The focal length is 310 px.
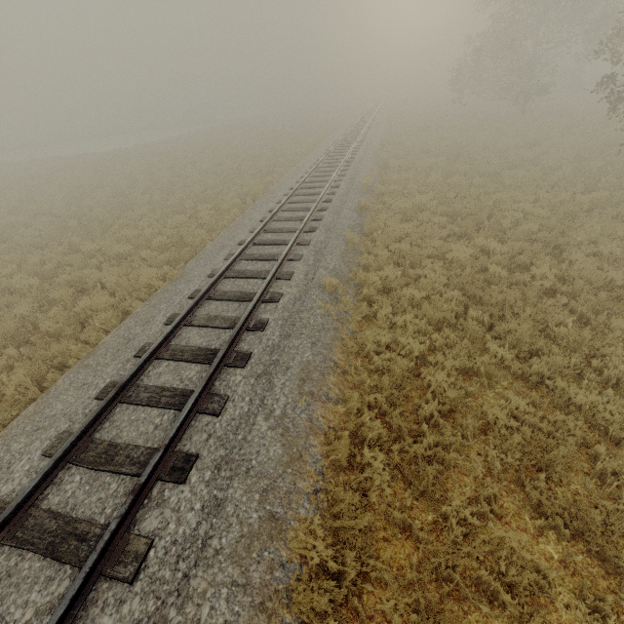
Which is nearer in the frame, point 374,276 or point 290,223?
point 374,276

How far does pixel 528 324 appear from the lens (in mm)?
6090

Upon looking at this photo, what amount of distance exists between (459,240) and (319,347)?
6.98 metres

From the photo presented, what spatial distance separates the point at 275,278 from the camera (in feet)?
27.8

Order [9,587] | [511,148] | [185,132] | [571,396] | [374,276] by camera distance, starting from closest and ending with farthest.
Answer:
[9,587]
[571,396]
[374,276]
[511,148]
[185,132]

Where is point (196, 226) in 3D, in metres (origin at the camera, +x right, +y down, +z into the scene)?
(-5.17, -3.82, 13.97)

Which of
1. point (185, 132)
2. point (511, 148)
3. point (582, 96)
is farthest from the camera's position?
point (185, 132)

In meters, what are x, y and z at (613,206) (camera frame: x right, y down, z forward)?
(10.96, -3.84, 11.34)

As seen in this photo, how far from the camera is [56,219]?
17.0 metres

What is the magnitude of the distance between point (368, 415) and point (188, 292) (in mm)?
5877

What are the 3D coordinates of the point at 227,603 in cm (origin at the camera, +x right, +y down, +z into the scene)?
(-91, 314, 337)

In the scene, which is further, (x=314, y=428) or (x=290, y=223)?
(x=290, y=223)

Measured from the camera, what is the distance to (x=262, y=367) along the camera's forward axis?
6.00m

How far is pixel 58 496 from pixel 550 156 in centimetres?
2277

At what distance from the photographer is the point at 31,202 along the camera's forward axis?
1923 centimetres

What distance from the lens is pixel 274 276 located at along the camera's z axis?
28.0 feet

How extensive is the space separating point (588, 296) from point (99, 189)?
87.5 feet

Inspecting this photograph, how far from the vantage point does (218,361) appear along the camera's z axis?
5863 mm

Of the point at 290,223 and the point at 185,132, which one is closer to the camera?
the point at 290,223

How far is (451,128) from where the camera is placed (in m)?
26.4

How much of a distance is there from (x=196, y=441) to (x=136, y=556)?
1.48 m

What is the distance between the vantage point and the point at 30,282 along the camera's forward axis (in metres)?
10.2
